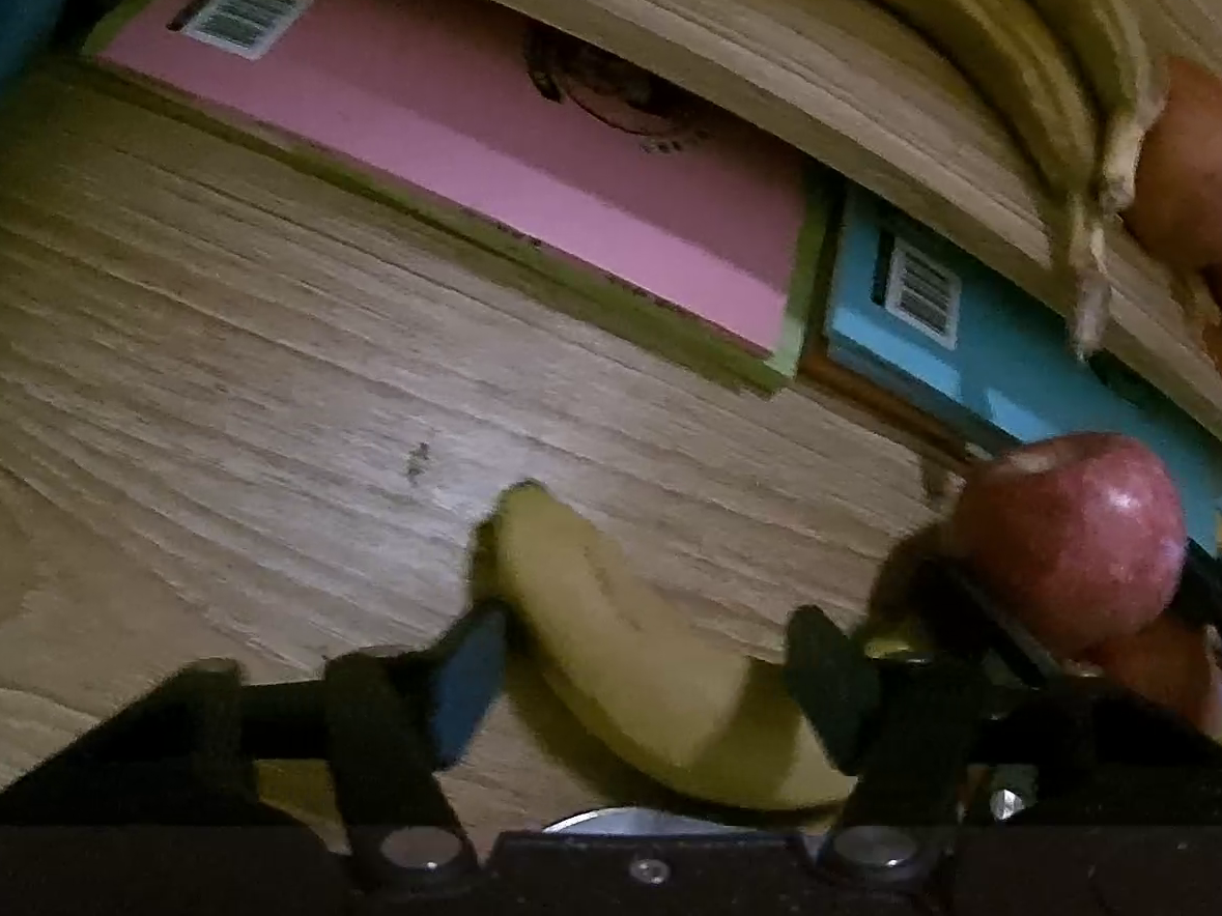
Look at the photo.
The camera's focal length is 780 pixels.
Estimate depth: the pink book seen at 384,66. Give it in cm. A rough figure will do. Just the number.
19
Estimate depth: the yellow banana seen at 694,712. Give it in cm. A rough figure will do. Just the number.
15
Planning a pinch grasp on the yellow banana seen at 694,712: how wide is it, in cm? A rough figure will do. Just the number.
3
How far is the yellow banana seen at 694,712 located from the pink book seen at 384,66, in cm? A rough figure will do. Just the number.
18
